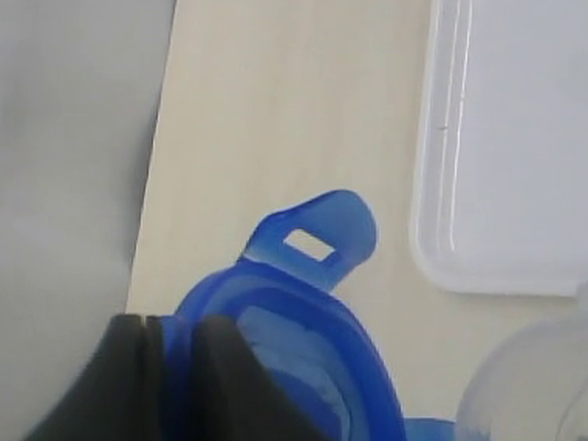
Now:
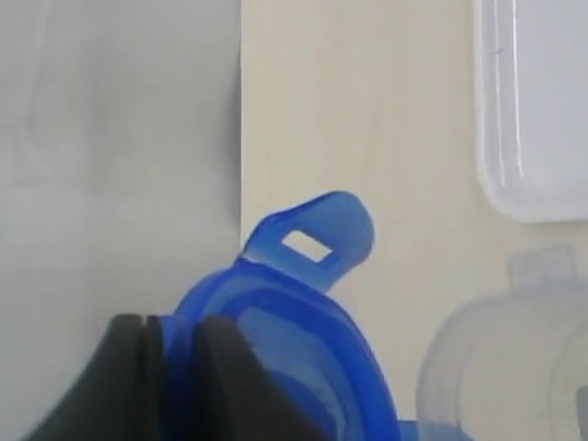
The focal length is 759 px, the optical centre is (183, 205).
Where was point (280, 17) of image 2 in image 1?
[211, 64]
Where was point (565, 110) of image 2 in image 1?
[504, 191]
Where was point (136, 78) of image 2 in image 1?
[55, 92]
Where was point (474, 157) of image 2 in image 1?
[404, 223]
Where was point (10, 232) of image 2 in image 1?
out of view
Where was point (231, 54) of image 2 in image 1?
[150, 92]
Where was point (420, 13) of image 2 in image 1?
[364, 82]
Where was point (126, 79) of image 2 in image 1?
[44, 91]
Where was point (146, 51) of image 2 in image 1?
[69, 68]
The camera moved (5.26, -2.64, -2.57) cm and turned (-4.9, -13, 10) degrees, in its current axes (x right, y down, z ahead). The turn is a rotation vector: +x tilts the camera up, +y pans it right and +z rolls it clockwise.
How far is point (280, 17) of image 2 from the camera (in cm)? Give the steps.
Match in image 1: (211, 64)
Lens distortion: small
Without the rotation = (211, 64) rotated by (4.9, 13, -10) degrees = (357, -28)
Shift in x = 357 - 280 = 77 px
Pixels from centre = 357 - 183 = 174 px
Depth = (focal length × move right - pixels from centre × move ahead) / shift = (759 × 5.26 - 174 × (-2.57)) / 77 = (3992.34 - (-447.18)) / 77 = 4439.52 / 77 = 57.7 cm
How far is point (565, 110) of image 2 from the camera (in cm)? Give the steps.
Match in image 1: (504, 191)
Lens distortion: small
Without the rotation = (504, 191) rotated by (4.9, 13, -10) degrees = (721, 39)
Shift in x = 721 - 565 = 156 px
Pixels from centre = 721 - 183 = 538 px
Depth = (focal length × move right - pixels from centre × move ahead) / shift = (759 × 5.26 - 538 × (-2.57)) / 156 = (3992.34 - (-1382.66)) / 156 = 5375 / 156 = 34.5 cm
